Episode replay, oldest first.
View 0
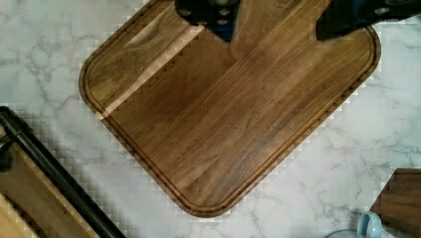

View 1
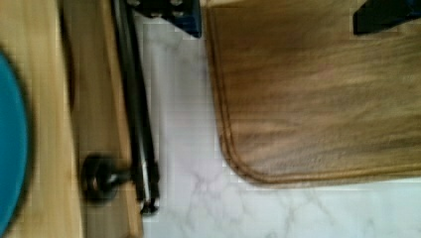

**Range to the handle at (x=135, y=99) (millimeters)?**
285 millimetres

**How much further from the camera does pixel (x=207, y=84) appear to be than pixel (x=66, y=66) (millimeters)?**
107 millimetres

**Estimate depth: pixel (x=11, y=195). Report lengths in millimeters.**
225 millimetres

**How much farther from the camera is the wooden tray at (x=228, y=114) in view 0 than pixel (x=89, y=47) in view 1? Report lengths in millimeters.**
136 millimetres

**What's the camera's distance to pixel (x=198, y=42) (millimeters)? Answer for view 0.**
463 millimetres

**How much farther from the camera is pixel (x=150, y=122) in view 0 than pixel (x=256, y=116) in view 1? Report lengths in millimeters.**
108 millimetres

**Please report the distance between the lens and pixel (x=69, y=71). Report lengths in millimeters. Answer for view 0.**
474 millimetres

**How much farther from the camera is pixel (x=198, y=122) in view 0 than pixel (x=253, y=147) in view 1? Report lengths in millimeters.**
108 millimetres

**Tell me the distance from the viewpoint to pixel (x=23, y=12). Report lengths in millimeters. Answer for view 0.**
491 millimetres

